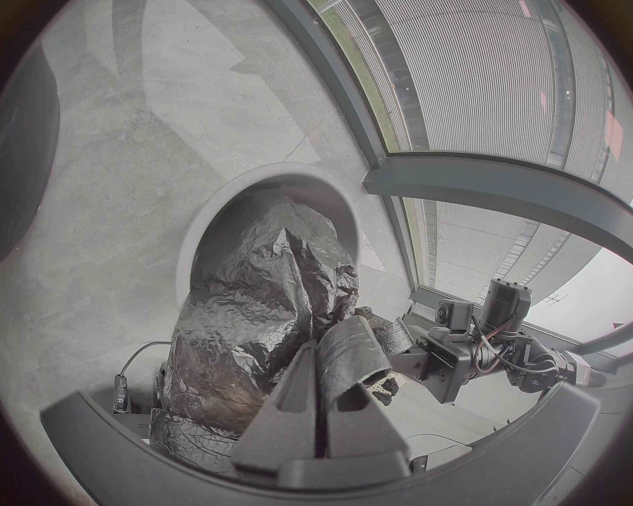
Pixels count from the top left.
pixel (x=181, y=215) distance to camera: 268 millimetres
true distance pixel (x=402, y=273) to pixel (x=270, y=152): 1251 millimetres
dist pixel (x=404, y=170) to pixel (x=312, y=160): 321 millimetres
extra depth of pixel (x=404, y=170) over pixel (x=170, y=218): 263 millimetres
